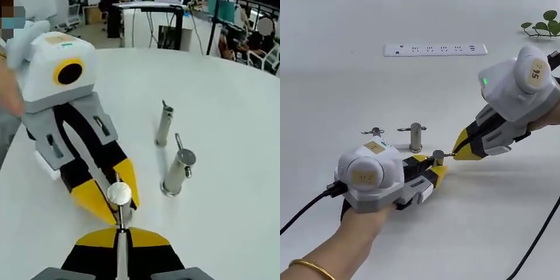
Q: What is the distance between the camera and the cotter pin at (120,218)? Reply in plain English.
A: Its depth is about 12 cm.
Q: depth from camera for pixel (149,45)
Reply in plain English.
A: 185 cm from the camera.
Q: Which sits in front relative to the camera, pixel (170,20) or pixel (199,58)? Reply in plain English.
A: Closer: pixel (199,58)
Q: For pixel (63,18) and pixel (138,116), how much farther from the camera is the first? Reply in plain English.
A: Pixel (63,18) is 240 cm farther back.
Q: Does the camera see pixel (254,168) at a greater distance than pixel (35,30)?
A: Yes
